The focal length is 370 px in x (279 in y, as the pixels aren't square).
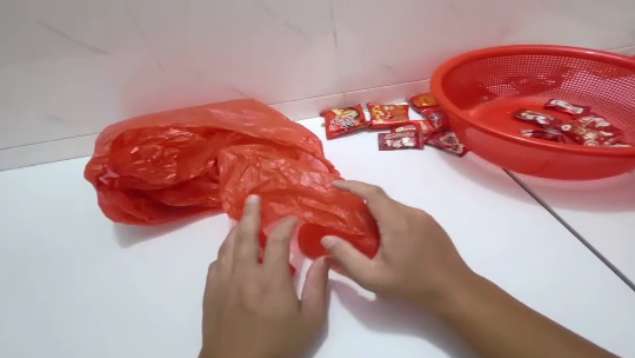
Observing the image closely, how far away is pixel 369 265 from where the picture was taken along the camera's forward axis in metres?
0.318

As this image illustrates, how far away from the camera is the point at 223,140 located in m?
0.552

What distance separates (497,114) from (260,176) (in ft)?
1.333

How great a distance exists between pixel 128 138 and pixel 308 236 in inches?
9.85

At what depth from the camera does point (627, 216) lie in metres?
0.418

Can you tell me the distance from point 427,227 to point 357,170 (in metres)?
0.225

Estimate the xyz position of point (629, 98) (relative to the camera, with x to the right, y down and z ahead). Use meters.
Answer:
(0.541, -0.179, 0.564)

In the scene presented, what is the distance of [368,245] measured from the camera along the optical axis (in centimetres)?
36.2

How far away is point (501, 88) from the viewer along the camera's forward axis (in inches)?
25.13

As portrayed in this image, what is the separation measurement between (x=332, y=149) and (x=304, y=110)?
119 mm

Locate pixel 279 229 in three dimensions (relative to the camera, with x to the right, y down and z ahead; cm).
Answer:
(-3.2, 5.6, 35.4)

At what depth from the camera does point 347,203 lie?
367mm

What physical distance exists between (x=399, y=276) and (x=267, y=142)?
262 mm

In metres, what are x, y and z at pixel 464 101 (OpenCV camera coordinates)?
(0.234, -0.162, 0.551)

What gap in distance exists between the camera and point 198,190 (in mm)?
511

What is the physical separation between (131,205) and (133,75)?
0.843 feet

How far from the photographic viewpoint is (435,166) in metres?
0.512

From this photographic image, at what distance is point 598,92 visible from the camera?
1.940ft
